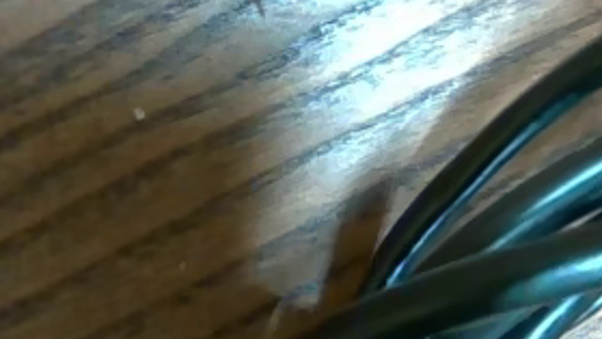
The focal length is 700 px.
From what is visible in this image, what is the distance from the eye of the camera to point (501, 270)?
6.4cm

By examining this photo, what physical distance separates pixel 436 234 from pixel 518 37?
28mm

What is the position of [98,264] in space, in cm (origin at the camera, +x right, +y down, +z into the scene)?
(-2.5, 1.2, 8.7)

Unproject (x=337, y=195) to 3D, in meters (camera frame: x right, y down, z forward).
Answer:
(0.005, 0.004, 0.091)

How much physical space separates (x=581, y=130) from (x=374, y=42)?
0.103ft

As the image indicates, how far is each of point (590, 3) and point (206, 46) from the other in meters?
0.051

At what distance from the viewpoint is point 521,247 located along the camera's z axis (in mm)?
65

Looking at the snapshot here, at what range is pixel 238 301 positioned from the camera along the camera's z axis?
9.1cm

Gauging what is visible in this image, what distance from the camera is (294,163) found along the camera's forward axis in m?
0.090

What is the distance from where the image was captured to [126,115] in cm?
8.6

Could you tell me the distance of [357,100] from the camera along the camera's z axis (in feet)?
0.296

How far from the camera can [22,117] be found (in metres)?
0.084

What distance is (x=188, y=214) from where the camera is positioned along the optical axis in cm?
8.8

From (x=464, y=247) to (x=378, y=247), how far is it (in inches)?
0.80

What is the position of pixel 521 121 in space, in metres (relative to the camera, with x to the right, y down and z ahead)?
(0.028, -0.006, 0.091)

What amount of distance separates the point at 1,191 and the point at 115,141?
0.015m

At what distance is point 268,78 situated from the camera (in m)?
0.088
